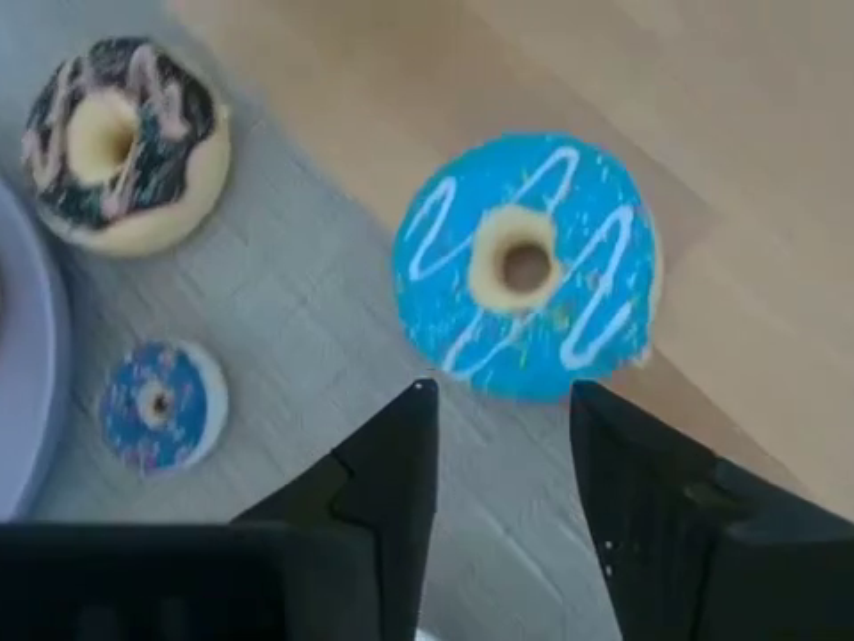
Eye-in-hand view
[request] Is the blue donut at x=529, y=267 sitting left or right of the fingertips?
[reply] right
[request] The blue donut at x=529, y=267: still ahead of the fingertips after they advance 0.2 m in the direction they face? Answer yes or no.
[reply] no
